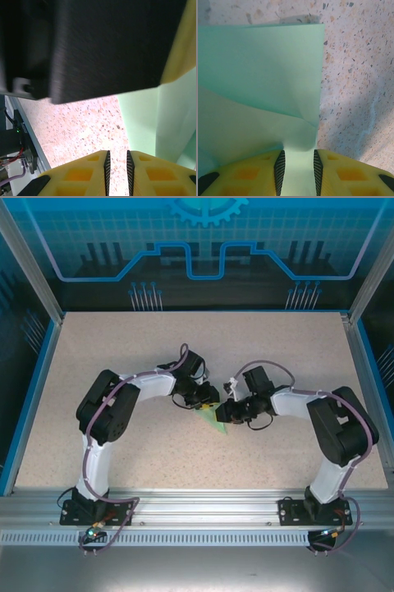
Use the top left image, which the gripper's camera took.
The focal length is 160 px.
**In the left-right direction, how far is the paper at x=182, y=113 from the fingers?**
In the left-right direction, the paper at x=182, y=113 is displaced from the claw by 4cm right.

